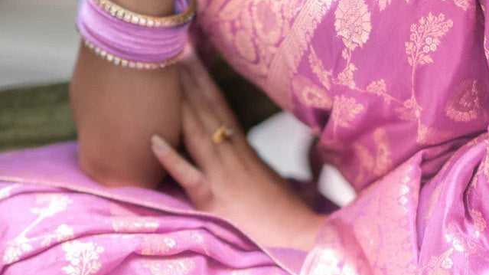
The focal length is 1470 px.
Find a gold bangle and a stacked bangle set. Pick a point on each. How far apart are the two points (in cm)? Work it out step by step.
Gold bangle: pixel (135, 14), depth ≈ 88.4 cm
Stacked bangle set: pixel (135, 27), depth ≈ 88.8 cm
Gap across the image ≈ 0.7 cm
Depth gap = 88.8 - 88.4 = 0.4 cm
Straight-line distance = sqrt(gap across the image^2 + depth gap^2) = sqrt(0.7^2 + 0.4^2) = 0.8 cm
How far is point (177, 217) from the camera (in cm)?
87.7
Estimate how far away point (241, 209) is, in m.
0.971
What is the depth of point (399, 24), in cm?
84.6
